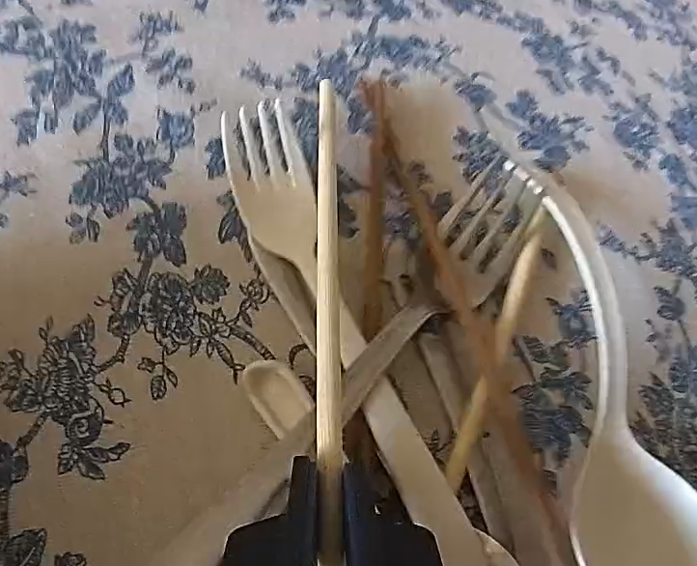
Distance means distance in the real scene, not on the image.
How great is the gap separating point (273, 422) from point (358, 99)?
13.5 centimetres

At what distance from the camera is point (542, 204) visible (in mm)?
212

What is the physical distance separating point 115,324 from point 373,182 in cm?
9.7

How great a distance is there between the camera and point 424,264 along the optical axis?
191mm

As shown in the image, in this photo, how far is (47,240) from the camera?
0.168 meters

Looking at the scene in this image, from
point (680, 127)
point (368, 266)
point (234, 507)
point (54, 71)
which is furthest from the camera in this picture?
point (680, 127)

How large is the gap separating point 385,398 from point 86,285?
0.092 metres

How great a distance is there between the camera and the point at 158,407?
149 mm

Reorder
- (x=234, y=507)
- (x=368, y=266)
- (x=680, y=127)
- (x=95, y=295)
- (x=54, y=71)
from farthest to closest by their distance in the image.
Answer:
1. (x=680, y=127)
2. (x=54, y=71)
3. (x=368, y=266)
4. (x=95, y=295)
5. (x=234, y=507)

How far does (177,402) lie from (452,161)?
0.134 m

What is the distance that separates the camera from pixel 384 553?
8.6cm

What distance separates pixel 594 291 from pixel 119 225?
15.3cm

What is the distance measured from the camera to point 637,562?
13.9 cm

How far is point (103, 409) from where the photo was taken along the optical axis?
14.5 cm

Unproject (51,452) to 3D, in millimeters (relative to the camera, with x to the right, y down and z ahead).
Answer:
(-77, 43, 136)

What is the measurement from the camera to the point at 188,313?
0.165 metres

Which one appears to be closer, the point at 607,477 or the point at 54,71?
the point at 607,477

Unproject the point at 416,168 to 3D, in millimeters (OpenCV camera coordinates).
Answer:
(25, -42, 214)

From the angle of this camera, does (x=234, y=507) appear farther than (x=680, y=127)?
No

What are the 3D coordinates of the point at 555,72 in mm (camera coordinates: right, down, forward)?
(103, -106, 272)

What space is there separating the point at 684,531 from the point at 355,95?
19.5 cm

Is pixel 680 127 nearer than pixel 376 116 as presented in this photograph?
No

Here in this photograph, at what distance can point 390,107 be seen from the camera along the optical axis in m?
0.229
